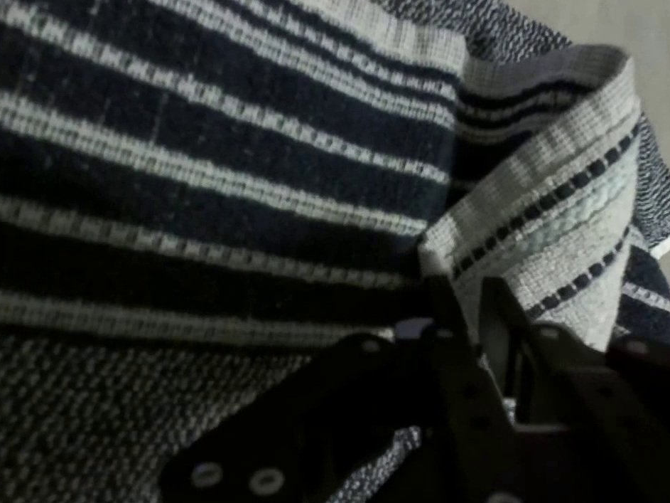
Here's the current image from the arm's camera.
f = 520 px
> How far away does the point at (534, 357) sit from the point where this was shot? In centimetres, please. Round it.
It's about 12 centimetres away.
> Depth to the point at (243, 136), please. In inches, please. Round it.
I'd say 6 inches.
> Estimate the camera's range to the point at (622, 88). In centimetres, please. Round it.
Estimated at 15 centimetres.
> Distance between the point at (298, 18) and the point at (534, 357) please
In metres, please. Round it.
Best guess: 0.11 metres.
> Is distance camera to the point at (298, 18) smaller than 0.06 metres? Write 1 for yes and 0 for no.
0
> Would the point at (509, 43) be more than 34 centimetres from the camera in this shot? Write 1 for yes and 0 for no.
0
